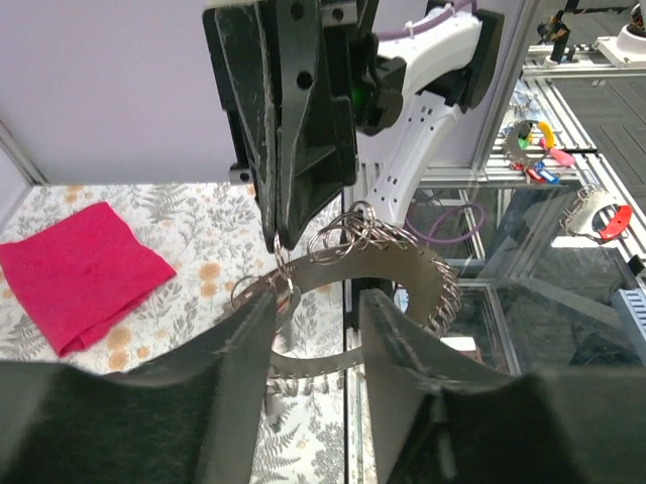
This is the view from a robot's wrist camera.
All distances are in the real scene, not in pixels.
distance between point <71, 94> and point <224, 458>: 91.4 cm
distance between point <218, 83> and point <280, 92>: 4.4 cm
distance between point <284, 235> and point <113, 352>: 58.5 cm
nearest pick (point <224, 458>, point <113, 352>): Point <224, 458>
